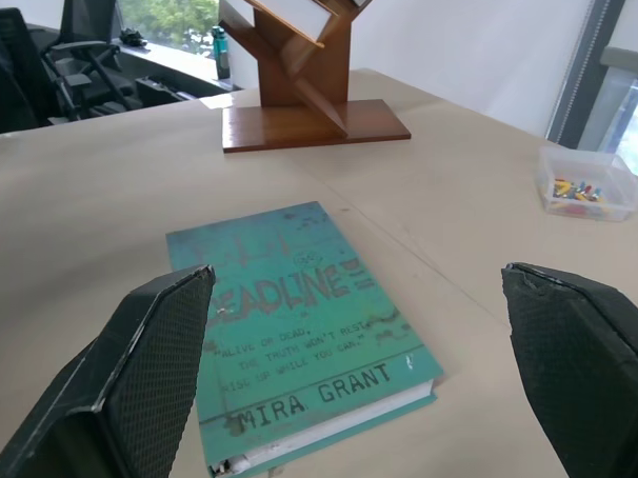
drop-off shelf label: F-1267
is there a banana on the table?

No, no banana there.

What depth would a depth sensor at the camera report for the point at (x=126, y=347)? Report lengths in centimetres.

About 6.5 cm.

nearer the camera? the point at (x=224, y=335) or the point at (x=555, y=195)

The point at (x=224, y=335).

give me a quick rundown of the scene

A light-coloured table has a hardcover lying on it between two black gripper fingers. Further back there's a wooden stand, and a clear plastic container of small colourful pieces sits off to the right. Black office chairs and a window are visible in the background.

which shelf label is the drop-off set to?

The drop-off shelf label is F-1267.

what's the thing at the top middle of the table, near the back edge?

It's a brown wooden stand with angled pieces on a flat base.

